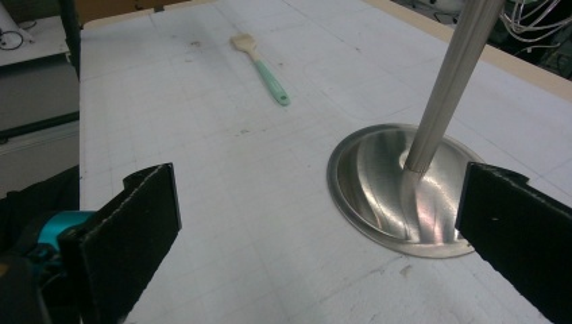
estimated depth of the spot at 209,285 (cm):
20.3
the spot at 15,230 distance to camera (cm):
38.4
the spot at 162,176 depth from viewpoint (cm):
8.5
deeper of the spot at 4,174 and the spot at 350,111:
spot at 4,174
sensor-to-spot at 389,88 distance (cm):
35.9
the spot at 350,111 → the spot at 389,88 length (cm):
7.0
lens-to-spot at 130,127 distance (cm):
32.4
